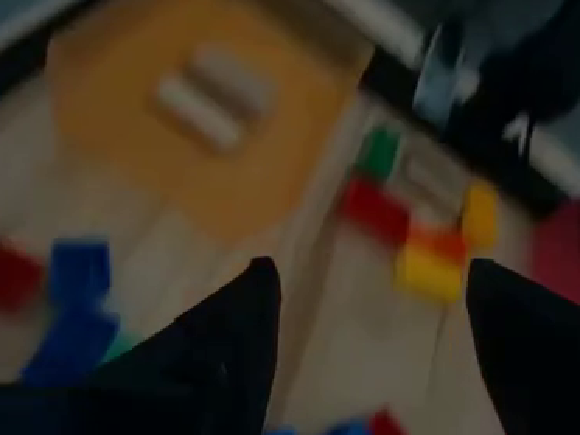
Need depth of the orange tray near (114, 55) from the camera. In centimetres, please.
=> 41.4
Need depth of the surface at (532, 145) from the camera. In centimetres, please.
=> 66.9
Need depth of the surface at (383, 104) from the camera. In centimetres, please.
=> 56.4
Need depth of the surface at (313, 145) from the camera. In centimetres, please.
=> 47.8
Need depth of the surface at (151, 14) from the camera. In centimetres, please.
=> 44.7
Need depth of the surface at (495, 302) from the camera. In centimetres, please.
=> 8.9
